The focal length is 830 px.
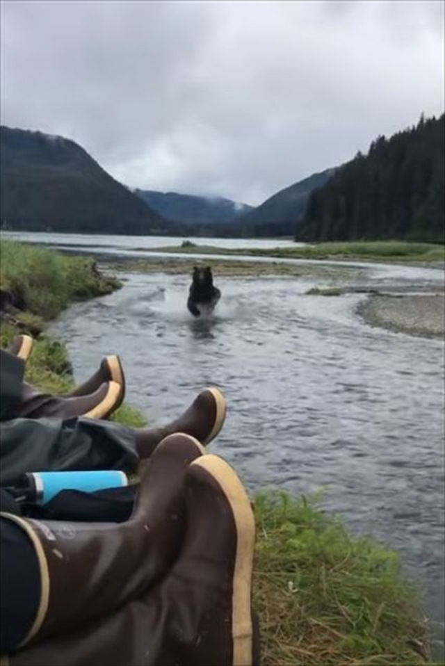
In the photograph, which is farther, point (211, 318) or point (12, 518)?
point (211, 318)

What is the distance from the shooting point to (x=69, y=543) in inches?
71.8

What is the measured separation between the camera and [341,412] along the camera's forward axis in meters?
8.91

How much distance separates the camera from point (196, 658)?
191cm

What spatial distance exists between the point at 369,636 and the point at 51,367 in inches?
260

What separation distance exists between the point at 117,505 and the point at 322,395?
7.81m

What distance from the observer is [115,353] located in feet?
42.5

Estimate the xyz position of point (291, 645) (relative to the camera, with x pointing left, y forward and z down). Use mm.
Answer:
(-244, 2938, 1101)

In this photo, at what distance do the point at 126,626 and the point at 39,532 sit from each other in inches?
11.8

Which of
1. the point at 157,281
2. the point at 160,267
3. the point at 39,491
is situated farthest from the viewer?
the point at 160,267

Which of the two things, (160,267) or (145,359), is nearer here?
(145,359)

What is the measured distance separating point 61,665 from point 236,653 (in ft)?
1.35

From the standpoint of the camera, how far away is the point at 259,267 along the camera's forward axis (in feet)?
150

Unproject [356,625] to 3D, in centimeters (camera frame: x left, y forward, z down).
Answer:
(-52, 324, 114)

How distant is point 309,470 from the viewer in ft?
21.3

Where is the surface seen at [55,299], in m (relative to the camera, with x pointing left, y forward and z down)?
(3.96, 19.84, -0.80)

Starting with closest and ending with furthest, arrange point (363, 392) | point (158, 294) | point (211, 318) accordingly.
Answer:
point (363, 392)
point (211, 318)
point (158, 294)

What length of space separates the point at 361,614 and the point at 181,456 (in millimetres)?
1560

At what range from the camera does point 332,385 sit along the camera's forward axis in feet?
34.9

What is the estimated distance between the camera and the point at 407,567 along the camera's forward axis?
14.9 feet

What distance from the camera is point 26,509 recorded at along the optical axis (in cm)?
231

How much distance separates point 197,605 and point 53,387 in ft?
18.0

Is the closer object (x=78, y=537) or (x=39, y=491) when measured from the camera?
(x=78, y=537)
